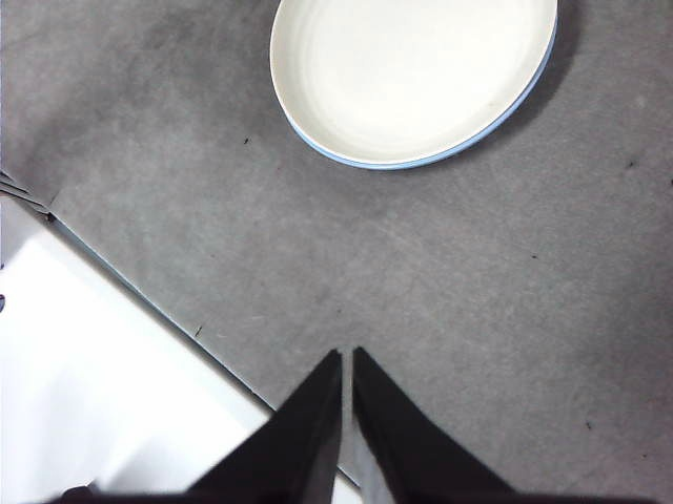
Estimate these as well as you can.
In the comparison between pixel (449,463) and pixel (578,101), the closer to the camera is pixel (449,463).
The camera is separated from pixel (655,454) by 24.7 cm.
Seen from the camera, pixel (198,57) lies at a depth of 43.7 cm.
